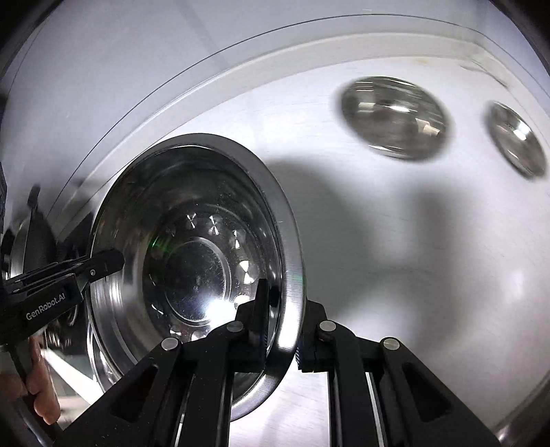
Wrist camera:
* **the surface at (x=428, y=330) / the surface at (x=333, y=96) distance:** 11.2 in
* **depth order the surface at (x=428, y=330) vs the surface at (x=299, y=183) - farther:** the surface at (x=299, y=183)
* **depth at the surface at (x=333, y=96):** 8.9 in
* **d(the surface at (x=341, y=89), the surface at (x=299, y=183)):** 6.3 in
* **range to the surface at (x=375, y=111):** 7.9 in
